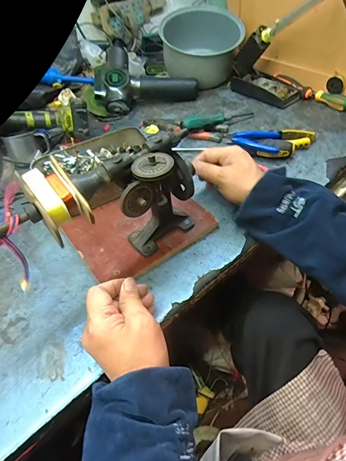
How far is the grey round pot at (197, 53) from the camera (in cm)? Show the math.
Edge pixels: (159, 35), (245, 35)
Actual size across the view ≈ 23.1 cm
Apparent size = 245 - 159 = 86 px
Focal length ≈ 310 px
Depth = focal length * actual size / apparent size = 310 * 23.1 / 86 = 83.3 cm
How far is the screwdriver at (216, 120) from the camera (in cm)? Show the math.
Edge pixels: (180, 122), (252, 116)
Actual size across the view ≈ 15.6 cm
Apparent size = sqrt((252 - 180)^2 + (122 - 116)^2) = 72 px
Depth = focal length * actual size / apparent size = 310 * 15.6 / 72 = 67.2 cm
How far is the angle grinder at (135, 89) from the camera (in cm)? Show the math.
Edge pixels: (107, 51), (197, 97)
Actual size across the view ≈ 25.6 cm
Apparent size = sqrt((197 - 107)^2 + (97 - 51)^2) = 101 px
Depth = focal length * actual size / apparent size = 310 * 25.6 / 101 = 78.6 cm
